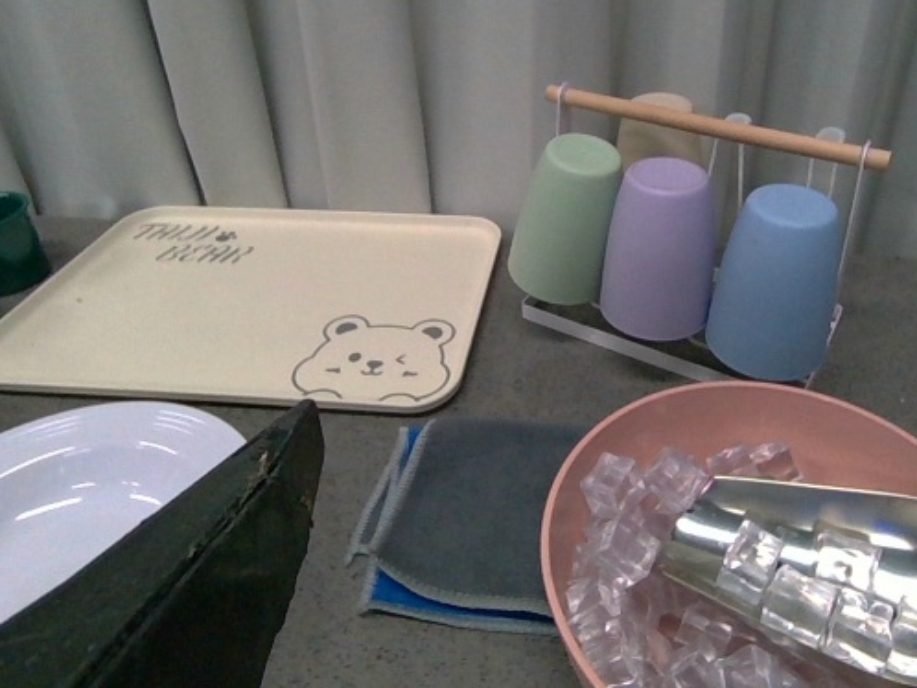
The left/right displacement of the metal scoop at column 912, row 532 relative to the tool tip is 14.3 cm right.
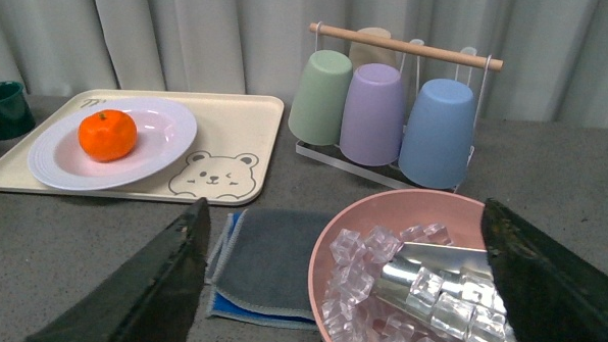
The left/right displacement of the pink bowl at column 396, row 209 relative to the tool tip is 7.8 cm right.
